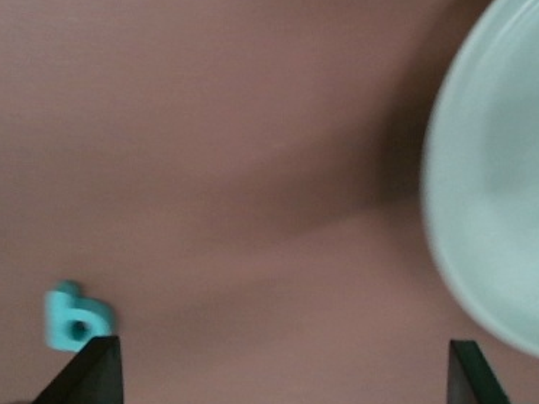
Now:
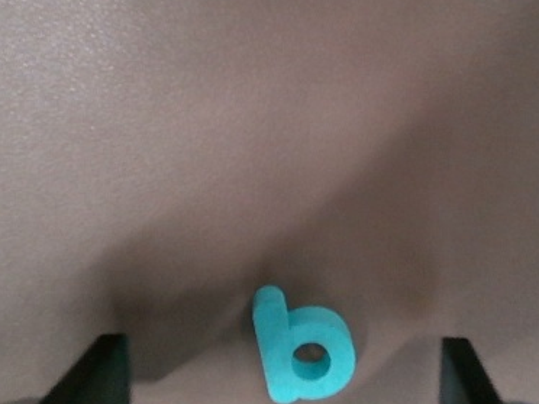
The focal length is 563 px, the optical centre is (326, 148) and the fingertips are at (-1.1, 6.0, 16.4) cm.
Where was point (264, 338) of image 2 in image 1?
[53, 312]
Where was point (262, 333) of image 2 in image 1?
[53, 309]
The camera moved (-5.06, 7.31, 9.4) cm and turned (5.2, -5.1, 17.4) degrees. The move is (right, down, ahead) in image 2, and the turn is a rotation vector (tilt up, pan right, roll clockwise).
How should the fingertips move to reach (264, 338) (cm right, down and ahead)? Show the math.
In image 1: (53, 312)
Lens distortion: small
Without the rotation = (53, 312) rotated by (-5.2, 5.1, -17.4) degrees = (171, 430)
Shift in x = 171 − 264 = -93 px
Pixels from centre = 171 − 326 = -155 px
Depth = (focal length × move right − pixels from centre × move ahead) ÷ shift = (563 × (-5.06) − (-155) × 9.4) ÷ (-93) = (-2848.78 − (-1457)) ÷ (-93) = -1391.78 ÷ (-93) = 15.0 cm
Right of the camera = (x − centre x) × depth ÷ focal length = (264 − 326) × 15.0 ÷ 563 = -1.7 cm
Down from the camera = (y − centre y) × depth ÷ focal length = (338 − 148) × 15.0 ÷ 563 = 5.1 cm
From the fingertips = (right, down, depth) − fingertips = (-1.7, 5.1, 15.0) − (-1.1, 6.0, 16.4) = (-0.6, -0.9, -1.4) cm
If I closed now, would that point be between the fingertips? maybe
